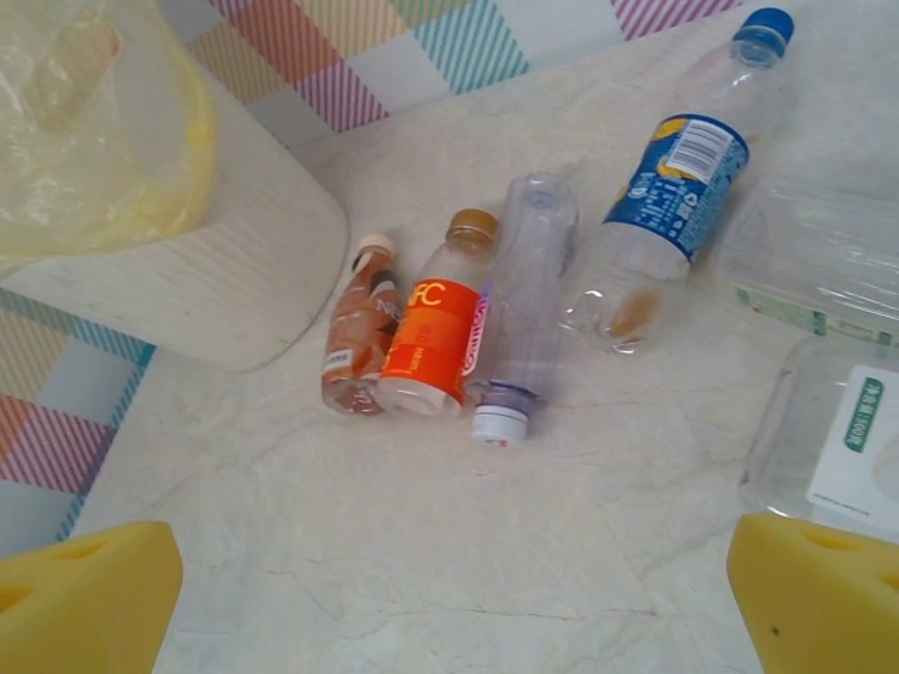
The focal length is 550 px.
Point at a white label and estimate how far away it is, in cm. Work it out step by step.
Position in the image: (857, 473)
Endpoints: (852, 372), (852, 517)
Size in pixels = 517 - 372 = 145 px
Real size ≈ 5.7 cm
Distance = focal length * real size / size in pixels = 550 * 5.7 / 145 = 21.6 cm
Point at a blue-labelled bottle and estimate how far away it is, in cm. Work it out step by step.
Position in the image: (632, 263)
Endpoints: (645, 151), (726, 199)
Size in pixels = sqrt((726 - 645)^2 + (199 - 151)^2) = 94 px
Real size ≈ 5.3 cm
Distance = focal length * real size / size in pixels = 550 * 5.3 / 94 = 31.0 cm
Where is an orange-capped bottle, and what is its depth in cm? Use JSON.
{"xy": [419, 382], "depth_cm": 34.0}
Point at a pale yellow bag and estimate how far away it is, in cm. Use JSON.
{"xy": [107, 120], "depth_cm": 34.1}
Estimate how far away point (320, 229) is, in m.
0.516
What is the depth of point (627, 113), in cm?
42.1
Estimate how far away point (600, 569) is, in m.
0.292
